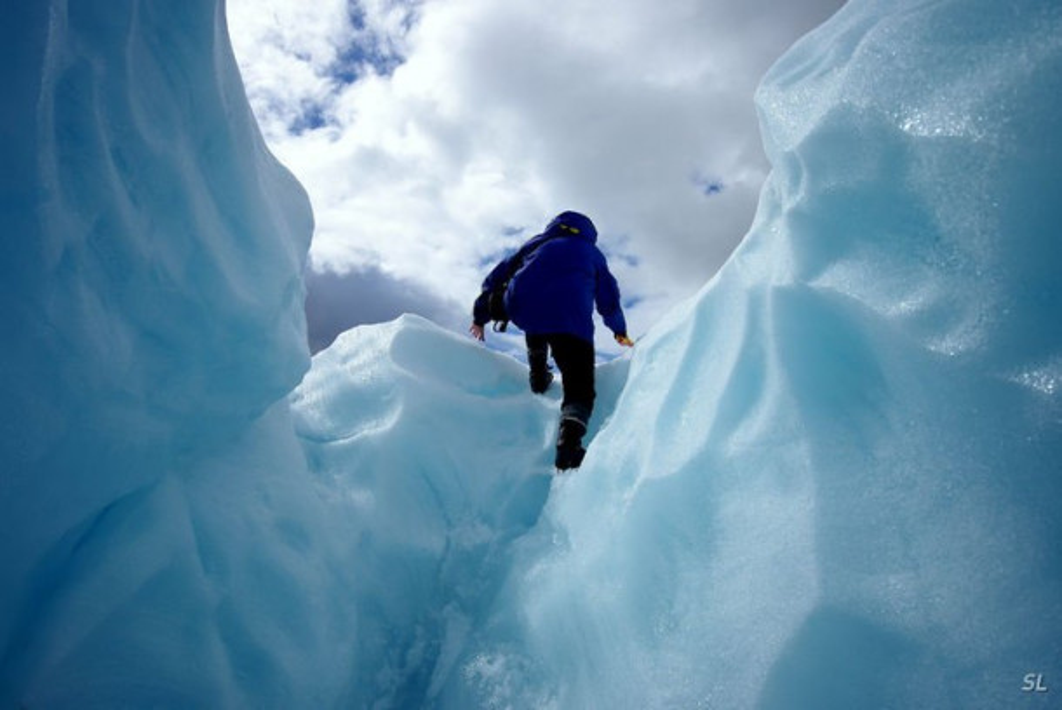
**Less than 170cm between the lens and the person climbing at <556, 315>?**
No

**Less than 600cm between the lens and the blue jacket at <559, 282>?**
Yes

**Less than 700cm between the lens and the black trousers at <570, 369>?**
Yes

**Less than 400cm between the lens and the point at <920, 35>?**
Yes

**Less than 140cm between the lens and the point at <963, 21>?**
No

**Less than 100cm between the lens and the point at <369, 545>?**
No

